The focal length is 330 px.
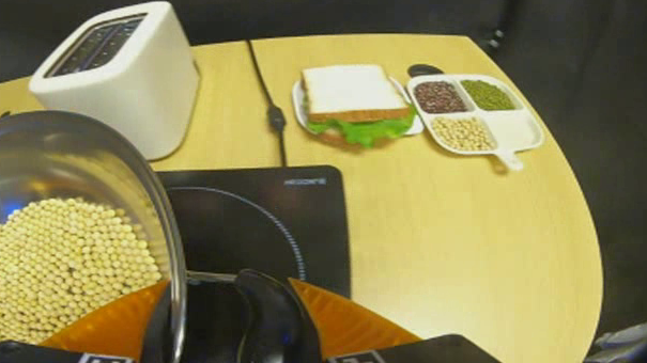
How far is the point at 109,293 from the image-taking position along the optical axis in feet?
0.481

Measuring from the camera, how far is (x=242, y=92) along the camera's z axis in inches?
15.15

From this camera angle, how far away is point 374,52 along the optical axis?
18.16 inches

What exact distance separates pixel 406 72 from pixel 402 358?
17.32 inches

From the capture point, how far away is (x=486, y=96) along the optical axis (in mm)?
393

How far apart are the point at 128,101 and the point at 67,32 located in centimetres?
51.5

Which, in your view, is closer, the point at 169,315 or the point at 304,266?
the point at 169,315

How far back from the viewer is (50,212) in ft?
0.553

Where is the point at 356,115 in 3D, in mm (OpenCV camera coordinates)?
(37, -75, 327)

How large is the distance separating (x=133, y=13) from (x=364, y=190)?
34.0cm

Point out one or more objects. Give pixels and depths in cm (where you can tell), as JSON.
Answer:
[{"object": "pot", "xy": [9, 191], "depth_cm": 15.7}, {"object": "sandwich plate", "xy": [357, 107]}, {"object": "black induction cooktop", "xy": [265, 212]}]

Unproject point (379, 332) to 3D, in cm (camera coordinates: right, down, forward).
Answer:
(2.3, 5.7, 9.7)

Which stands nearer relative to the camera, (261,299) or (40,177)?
(261,299)

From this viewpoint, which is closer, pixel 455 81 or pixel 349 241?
pixel 349 241

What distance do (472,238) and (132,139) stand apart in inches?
13.94

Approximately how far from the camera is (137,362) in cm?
6.5

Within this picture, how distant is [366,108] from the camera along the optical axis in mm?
325

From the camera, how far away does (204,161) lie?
0.316 m
